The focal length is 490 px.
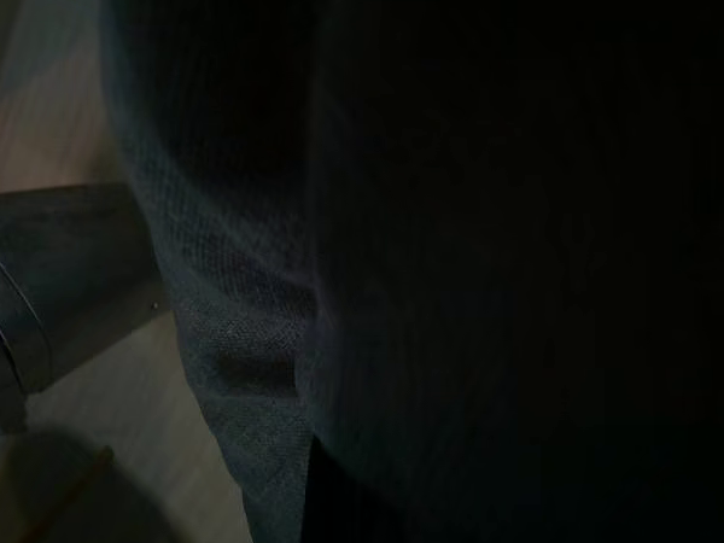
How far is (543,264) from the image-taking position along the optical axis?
0.07 meters

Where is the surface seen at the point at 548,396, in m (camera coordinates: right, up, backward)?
(0.026, -0.017, -0.068)

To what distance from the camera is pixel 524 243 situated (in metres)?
0.07

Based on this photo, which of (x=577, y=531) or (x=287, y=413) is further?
(x=287, y=413)

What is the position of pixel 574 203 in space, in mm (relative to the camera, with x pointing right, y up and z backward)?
(30, 10, -70)

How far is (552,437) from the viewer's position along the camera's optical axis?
0.07 m

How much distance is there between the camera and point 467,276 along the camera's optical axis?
0.237 ft

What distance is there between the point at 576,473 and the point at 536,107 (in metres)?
0.05

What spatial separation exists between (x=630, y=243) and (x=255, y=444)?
80 mm

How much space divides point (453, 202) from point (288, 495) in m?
0.07

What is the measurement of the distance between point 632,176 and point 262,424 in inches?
3.15

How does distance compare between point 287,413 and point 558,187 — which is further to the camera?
point 287,413

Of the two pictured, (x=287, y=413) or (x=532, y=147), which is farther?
(x=287, y=413)

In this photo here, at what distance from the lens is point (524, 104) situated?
0.07 metres

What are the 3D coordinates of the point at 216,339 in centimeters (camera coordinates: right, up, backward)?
(-2.6, -1.2, -8.9)

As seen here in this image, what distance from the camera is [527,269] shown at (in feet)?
0.23

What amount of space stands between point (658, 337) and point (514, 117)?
0.04 metres

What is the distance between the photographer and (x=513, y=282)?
2.79 inches

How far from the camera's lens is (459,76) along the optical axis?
3.02 inches

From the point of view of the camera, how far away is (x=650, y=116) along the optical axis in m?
0.07

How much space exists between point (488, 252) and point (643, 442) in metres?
0.03
